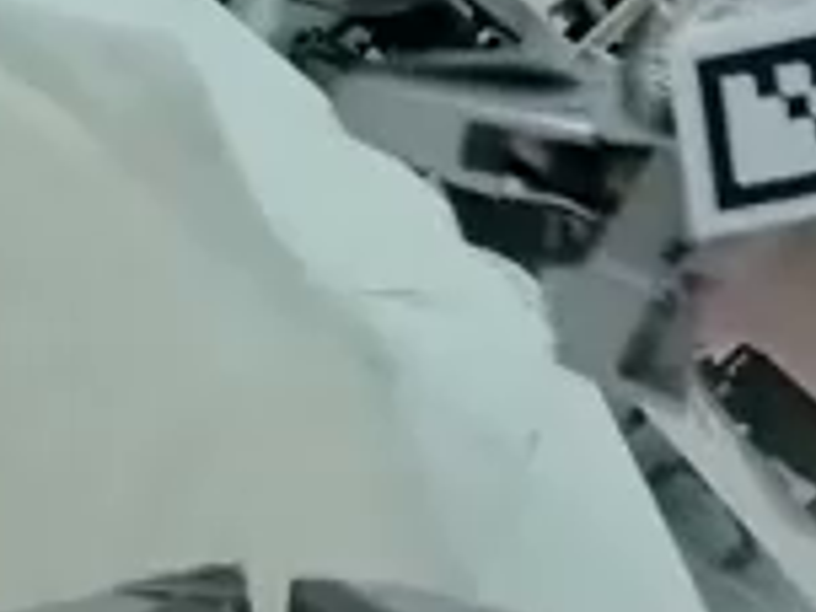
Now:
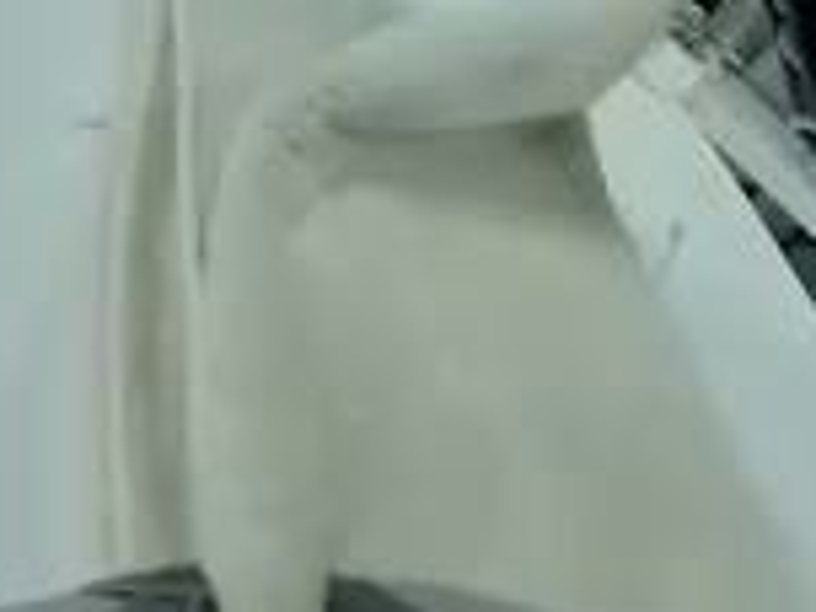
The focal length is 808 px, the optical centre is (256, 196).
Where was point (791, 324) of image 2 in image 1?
[640, 535]
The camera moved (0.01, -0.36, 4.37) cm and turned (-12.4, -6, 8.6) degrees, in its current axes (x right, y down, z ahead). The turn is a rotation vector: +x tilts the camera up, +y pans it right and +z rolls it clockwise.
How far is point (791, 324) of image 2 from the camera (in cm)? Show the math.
In image 1: (640, 535)
Lens distortion: too large to triangulate
Depth by eye ≈ 42.9 cm
